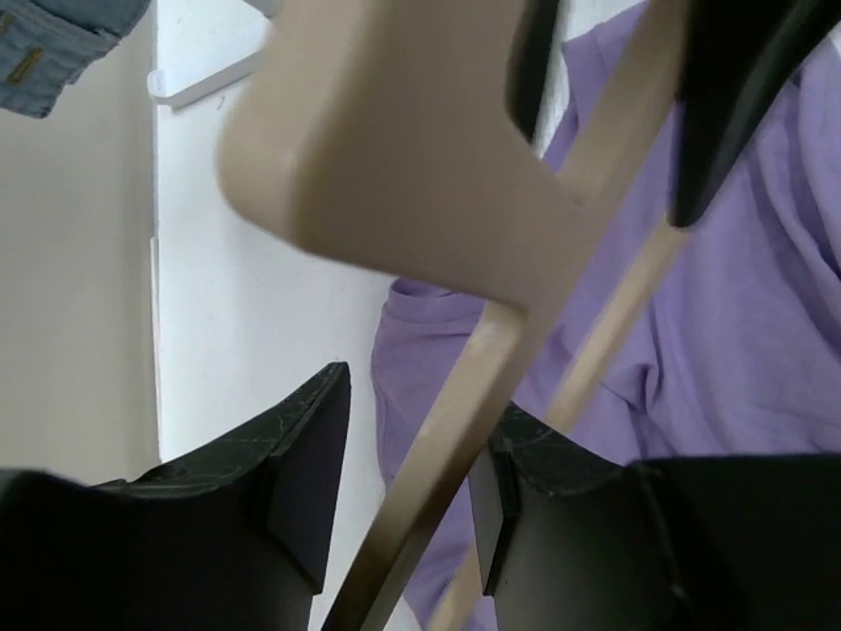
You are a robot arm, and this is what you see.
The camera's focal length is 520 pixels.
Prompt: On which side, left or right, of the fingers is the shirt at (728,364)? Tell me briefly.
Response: The shirt at (728,364) is positioned to the gripper's right.

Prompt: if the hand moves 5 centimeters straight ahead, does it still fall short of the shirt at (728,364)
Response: Yes

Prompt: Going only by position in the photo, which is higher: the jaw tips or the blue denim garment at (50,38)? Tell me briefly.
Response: The blue denim garment at (50,38) is higher in the photo.

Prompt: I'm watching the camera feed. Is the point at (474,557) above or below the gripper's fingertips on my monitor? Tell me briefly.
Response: The point at (474,557) appears below the gripper's fingertips in the 2D image.

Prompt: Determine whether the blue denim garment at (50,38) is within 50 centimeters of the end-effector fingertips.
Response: Yes

